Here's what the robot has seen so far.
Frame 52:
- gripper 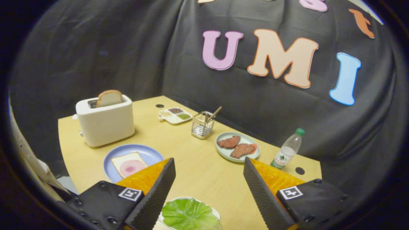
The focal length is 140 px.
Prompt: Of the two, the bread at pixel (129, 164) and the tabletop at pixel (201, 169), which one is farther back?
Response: the tabletop

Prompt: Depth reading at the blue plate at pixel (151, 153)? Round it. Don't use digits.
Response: forty-three centimetres

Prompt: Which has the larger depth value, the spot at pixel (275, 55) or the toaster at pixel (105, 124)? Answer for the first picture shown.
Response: the spot at pixel (275, 55)

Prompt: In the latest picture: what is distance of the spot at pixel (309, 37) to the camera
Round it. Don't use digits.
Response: forty-three centimetres

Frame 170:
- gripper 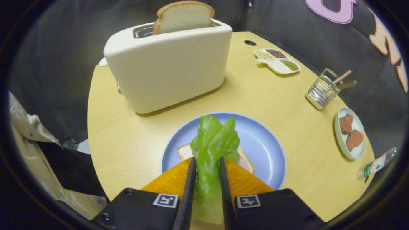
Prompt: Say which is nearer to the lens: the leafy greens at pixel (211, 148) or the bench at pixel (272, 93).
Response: the leafy greens

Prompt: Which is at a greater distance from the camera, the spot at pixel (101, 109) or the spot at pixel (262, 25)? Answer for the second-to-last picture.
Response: the spot at pixel (262, 25)

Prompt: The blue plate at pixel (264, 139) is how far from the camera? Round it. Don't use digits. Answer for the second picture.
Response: twenty-two centimetres

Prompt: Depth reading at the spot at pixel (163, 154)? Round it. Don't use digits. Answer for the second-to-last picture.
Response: forty-eight centimetres

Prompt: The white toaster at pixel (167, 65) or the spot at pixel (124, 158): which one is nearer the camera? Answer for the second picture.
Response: the white toaster at pixel (167, 65)

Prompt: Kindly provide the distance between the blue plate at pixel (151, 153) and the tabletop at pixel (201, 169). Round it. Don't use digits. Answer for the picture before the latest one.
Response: eighteen centimetres

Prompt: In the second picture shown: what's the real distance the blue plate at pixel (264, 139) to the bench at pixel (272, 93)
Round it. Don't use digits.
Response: sixteen centimetres

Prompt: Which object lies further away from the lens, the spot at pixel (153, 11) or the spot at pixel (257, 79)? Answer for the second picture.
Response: the spot at pixel (153, 11)

